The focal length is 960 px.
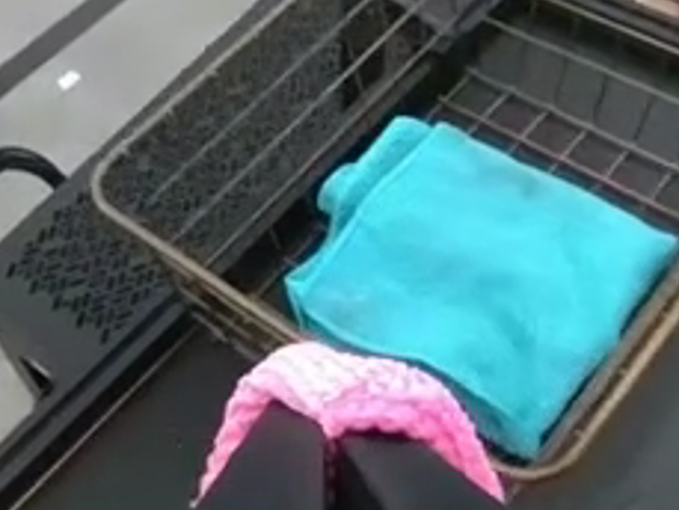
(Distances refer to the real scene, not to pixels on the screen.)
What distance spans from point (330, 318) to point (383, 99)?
15.0cm

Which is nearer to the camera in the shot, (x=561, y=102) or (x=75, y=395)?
(x=75, y=395)

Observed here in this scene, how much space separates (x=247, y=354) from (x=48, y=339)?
387mm

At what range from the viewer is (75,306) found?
82.1 centimetres

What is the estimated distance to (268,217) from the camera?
50.0 cm

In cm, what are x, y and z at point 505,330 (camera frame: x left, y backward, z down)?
(-7.4, -44.7, 3.5)

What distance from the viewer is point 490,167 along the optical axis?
1.640ft

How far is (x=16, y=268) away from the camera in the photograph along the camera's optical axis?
0.851m

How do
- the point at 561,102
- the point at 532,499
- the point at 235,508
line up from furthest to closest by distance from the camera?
the point at 561,102
the point at 532,499
the point at 235,508

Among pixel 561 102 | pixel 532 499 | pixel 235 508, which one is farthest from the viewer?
pixel 561 102

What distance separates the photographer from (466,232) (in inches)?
18.50

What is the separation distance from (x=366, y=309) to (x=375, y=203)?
0.184ft

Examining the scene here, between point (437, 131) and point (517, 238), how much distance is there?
0.256 ft

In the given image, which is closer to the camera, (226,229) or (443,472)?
(443,472)

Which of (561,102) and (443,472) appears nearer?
(443,472)

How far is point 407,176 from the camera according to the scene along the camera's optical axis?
48.7 centimetres

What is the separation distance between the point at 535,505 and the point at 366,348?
0.101 meters

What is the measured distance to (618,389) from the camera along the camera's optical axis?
1.120 feet

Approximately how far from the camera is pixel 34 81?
1795mm

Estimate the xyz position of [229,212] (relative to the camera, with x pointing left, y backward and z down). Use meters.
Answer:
(0.058, -0.497, -0.022)

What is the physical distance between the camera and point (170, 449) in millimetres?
452

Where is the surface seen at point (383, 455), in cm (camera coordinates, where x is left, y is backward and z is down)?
(-0.4, -8.8, 1.8)

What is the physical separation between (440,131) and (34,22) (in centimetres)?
159.0
